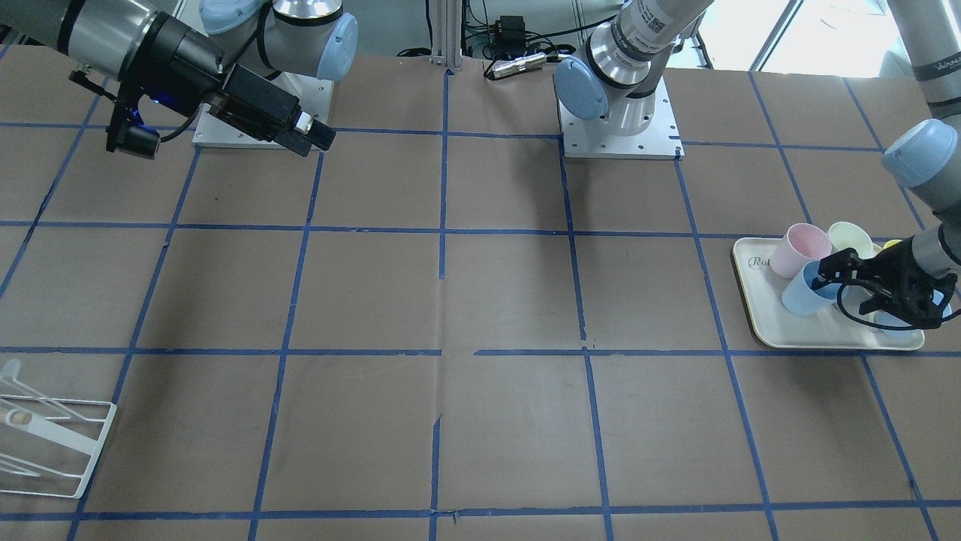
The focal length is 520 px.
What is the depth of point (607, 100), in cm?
89.9
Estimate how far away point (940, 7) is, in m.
0.62
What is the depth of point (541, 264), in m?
0.95
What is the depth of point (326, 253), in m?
0.94
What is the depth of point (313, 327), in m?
0.87
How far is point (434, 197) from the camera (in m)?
1.00
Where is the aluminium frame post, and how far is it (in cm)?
(446, 14), 108.8 cm
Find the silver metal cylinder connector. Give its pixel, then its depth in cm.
(533, 61), 119.6 cm
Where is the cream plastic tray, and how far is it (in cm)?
(760, 292), 93.6 cm
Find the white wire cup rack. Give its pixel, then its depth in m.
(85, 423), 0.770 m
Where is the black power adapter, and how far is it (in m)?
(512, 28), 2.275 m
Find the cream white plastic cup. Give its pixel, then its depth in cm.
(842, 235), 93.7 cm
